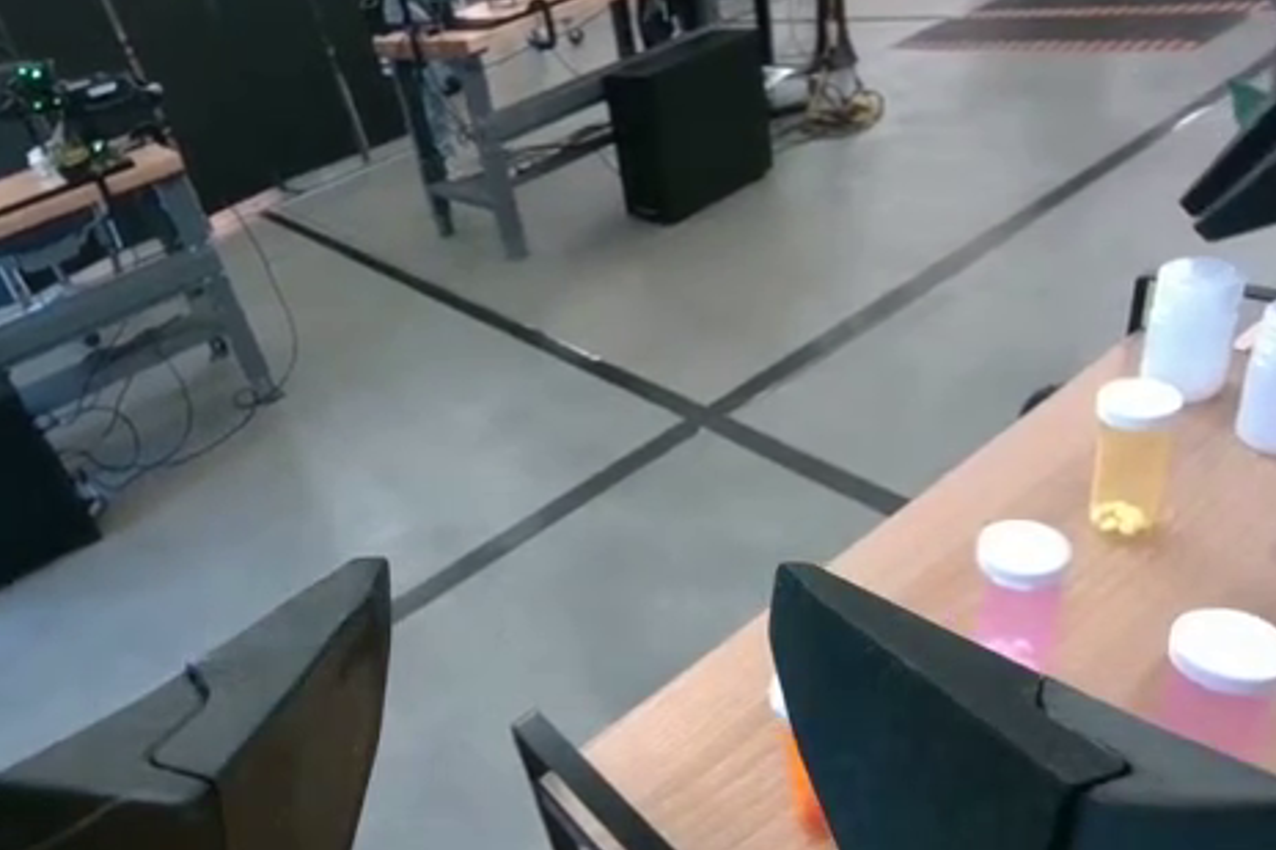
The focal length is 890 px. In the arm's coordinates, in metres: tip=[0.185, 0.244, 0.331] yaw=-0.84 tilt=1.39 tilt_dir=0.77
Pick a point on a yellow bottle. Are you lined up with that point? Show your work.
Yellow bottle: at (1137, 400)
Spot straight below the gripper: below the image
Gap right in the image ≈ 0.198 m
Gap up in the image ≈ 0.213 m
Image right, in the arm's axes = (cos(yaw), sin(yaw)) = (cos(-0.84), sin(-0.84)) = (0.667, -0.745)
Image up, in the arm's axes = (-sin(yaw), cos(yaw)) = (0.745, 0.667)
Move = gap right · image right + gap up · image up = 0.198 · (0.667, -0.745) + 0.213 · (0.745, 0.667) = (0.291, -0.005) m
Goal = tip + move = (0.185, 0.244) + (0.291, -0.005) = (0.476, 0.239) m
Length of the move = √(0.291² + (-0.005)²) = 0.291 m
Lined up (within 0.02 m)? 0.291 ≥ 0.02, so no
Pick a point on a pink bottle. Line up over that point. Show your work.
Pink bottle: at (1230, 650)
Spot straight below the gripper: below the image
Gap right in the image ≈ 0.153 m
Gap up in the image ≈ 0.091 m
Image right, in the arm's axes = (cos(yaw), sin(yaw)) = (cos(-0.84), sin(-0.84)) = (0.667, -0.745)
Image up, in the arm's axes = (-sin(yaw), cos(yaw)) = (0.745, 0.667)
Move = gap right · image right + gap up · image up = 0.153 · (0.667, -0.745) + 0.091 · (0.745, 0.667) = (0.170, -0.053) m
Goal = tip + move = (0.185, 0.244) + (0.170, -0.053) = (0.355, 0.191) m
Length of the move = √(0.170² + (-0.053)²) = 0.178 m
Lined up before moving (within 0.02 m)? 0.178 ≥ 0.02, so no
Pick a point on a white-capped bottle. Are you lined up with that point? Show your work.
White-capped bottle: at (1200, 287)
Spot straight below the gripper: below the image
Gap right in the image ≈ 0.265 m
Gap up in the image ≈ 0.284 m
Image right, in the arm's axes = (cos(yaw), sin(yaw)) = (cos(-0.84), sin(-0.84)) = (0.667, -0.745)
Image up, in the arm's axes = (-sin(yaw), cos(yaw)) = (0.745, 0.667)
Move = gap right · image right + gap up · image up = 0.265 · (0.667, -0.745) + 0.284 · (0.745, 0.667) = (0.388, -0.008) m
Goal = tip + move = (0.185, 0.244) + (0.388, -0.008) = (0.573, 0.236) m
Length of the move = √(0.388² + (-0.008)²) = 0.388 m
Lined up (within 0.02 m)? 0.388 ≥ 0.02, so no
